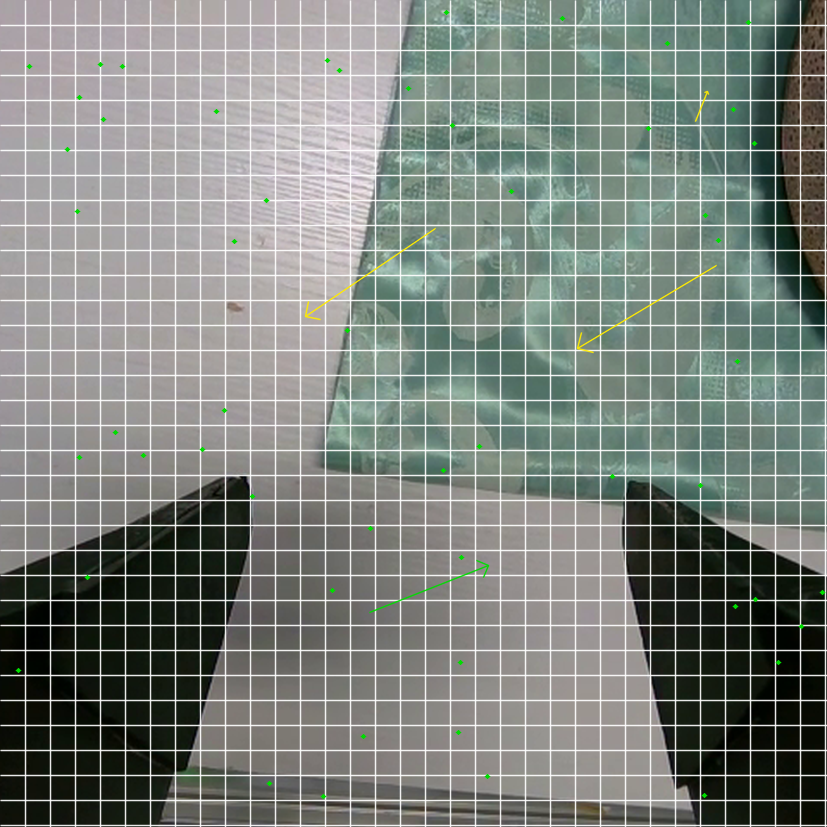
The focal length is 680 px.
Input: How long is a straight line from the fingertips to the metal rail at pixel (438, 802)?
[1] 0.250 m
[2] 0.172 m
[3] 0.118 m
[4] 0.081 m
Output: 1
